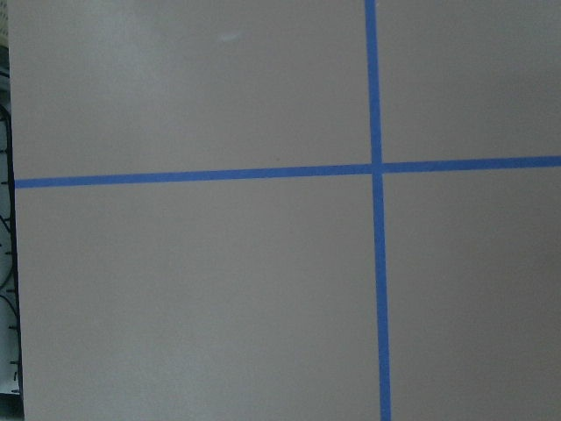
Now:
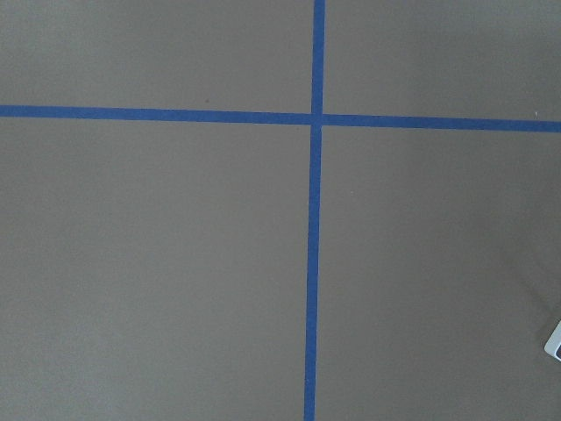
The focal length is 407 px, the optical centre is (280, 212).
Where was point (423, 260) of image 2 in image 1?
[491, 296]
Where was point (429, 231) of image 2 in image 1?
[495, 268]
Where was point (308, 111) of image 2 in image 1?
[369, 162]
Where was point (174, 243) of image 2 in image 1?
[256, 284]
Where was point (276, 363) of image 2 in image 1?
[351, 393]
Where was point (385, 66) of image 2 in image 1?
[440, 114]
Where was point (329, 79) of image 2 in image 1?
[386, 131]
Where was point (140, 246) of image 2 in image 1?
[228, 287]
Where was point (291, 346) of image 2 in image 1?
[364, 377]
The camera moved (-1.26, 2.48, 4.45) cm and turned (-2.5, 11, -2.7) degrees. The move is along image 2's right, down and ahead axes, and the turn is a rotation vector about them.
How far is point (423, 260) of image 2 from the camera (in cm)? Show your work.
Match in image 1: (491, 296)
Lens distortion: small
Without the rotation = (491, 296) rotated by (2.5, -11, 2.7) degrees = (395, 279)
Shift in x = 395 - 423 = -28 px
Pixels from centre = 395 - 280 = 115 px
Depth = (focal length × move right - pixels from centre × move ahead) / shift = (407 × (-1.26) - 115 × 4.45) / (-28) = (-512.82 - 511.75) / (-28) = -1024.57 / (-28) = 36.6 cm
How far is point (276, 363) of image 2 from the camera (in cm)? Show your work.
Match in image 1: (351, 393)
Lens distortion: small
Without the rotation = (351, 393) rotated by (2.5, -11, 2.7) degrees = (264, 371)
Shift in x = 264 - 276 = -12 px
Pixels from centre = 264 - 280 = -16 px
Depth = (focal length × move right - pixels from centre × move ahead) / shift = (407 × (-1.26) - (-16) × 4.45) / (-12) = (-512.82 - (-71.2)) / (-12) = -441.62 / (-12) = 36.8 cm
